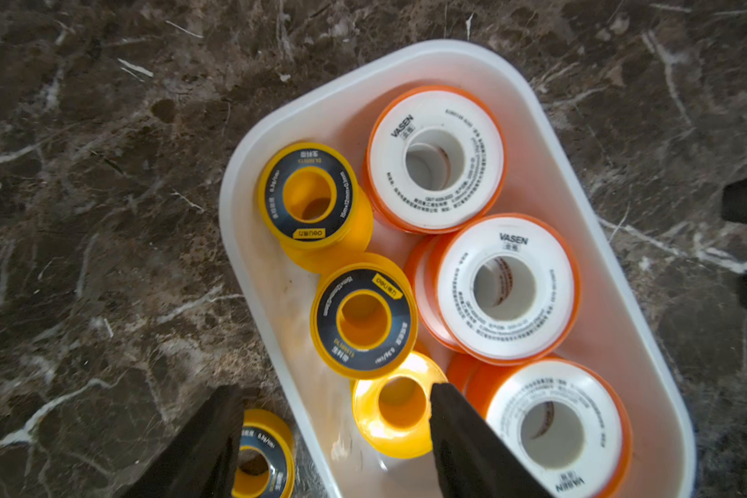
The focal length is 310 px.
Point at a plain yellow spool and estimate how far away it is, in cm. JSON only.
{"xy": [311, 198], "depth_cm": 17.0}
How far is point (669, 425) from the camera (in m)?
0.143
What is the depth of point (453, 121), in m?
0.159
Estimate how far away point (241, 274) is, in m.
0.141
